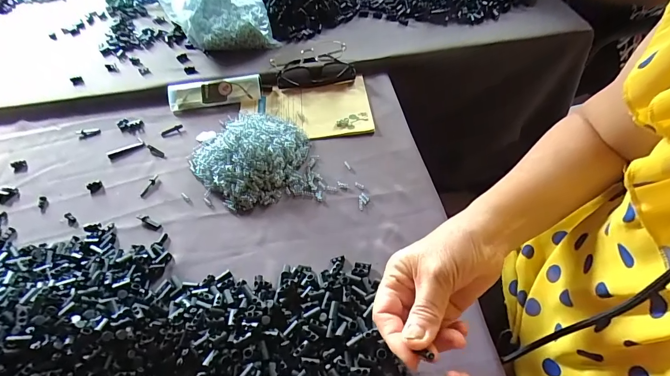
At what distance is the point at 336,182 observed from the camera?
0.484m

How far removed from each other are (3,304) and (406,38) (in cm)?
68.3

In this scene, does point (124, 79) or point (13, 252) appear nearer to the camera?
point (13, 252)

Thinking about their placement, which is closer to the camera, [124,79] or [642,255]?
[642,255]

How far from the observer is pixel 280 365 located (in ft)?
1.110

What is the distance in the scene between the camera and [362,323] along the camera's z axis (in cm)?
35.9

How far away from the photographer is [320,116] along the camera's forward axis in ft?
1.874

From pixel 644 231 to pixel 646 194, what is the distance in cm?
4.1

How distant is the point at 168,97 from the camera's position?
2.002 feet

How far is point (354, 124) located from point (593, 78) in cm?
63.6

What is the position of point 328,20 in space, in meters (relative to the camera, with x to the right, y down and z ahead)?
(-0.012, -0.341, 0.726)

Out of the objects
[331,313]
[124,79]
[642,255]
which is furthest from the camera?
[124,79]

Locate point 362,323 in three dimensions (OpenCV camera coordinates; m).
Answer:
(0.027, 0.135, 0.359)

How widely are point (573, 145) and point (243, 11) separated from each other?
57.5cm

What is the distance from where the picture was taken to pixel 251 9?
661 millimetres

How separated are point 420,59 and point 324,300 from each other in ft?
1.520

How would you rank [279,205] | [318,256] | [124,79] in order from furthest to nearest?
[124,79] > [279,205] > [318,256]

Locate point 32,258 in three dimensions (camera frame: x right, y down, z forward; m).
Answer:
(-0.354, 0.082, 0.416)

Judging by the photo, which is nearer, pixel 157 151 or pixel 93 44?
pixel 157 151

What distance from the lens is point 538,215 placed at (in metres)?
0.331

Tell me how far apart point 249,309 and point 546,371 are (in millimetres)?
310

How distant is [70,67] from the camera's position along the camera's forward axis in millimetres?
696

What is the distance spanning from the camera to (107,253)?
43.4 centimetres
